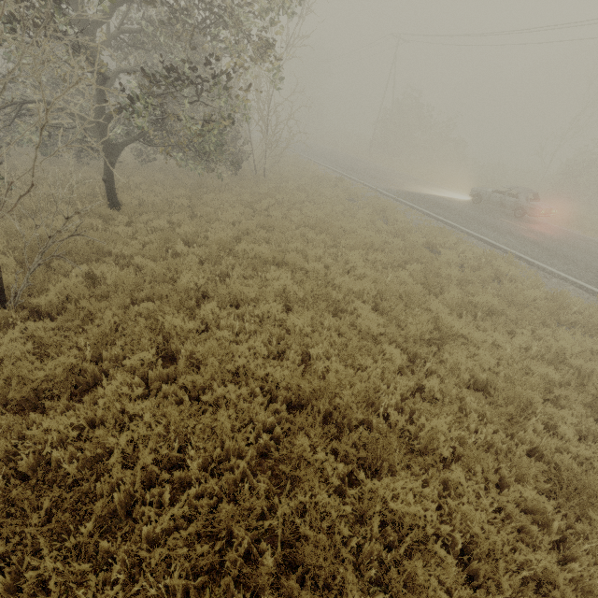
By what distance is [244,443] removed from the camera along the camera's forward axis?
3.85m

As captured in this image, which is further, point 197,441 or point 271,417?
point 271,417

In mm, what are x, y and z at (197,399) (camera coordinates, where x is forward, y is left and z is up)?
(4773, 1618, -1604)

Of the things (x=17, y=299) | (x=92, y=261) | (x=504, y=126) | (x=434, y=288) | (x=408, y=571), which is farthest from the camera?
(x=504, y=126)

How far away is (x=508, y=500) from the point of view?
387 centimetres

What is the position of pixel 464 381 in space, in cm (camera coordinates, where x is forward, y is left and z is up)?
(534, -296, -148)

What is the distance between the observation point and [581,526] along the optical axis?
3582mm

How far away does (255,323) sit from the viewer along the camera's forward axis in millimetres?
6293

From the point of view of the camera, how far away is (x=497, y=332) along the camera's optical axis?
6938mm

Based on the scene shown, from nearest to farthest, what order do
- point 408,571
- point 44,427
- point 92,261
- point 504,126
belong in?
point 408,571, point 44,427, point 92,261, point 504,126

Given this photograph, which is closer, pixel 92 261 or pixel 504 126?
pixel 92 261

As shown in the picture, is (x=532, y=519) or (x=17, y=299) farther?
(x=17, y=299)

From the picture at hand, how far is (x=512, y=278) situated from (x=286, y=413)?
869cm

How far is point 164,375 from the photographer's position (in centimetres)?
487

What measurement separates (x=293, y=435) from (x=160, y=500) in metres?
1.73

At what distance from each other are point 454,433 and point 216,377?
363 cm

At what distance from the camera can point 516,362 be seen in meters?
6.15

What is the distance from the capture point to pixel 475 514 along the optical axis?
337cm

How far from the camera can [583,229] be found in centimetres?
1720

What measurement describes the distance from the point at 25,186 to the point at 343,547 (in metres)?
13.6

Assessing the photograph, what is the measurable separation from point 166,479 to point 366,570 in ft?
8.28

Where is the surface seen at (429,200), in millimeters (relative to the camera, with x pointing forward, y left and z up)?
(17859, -7786, 5888)
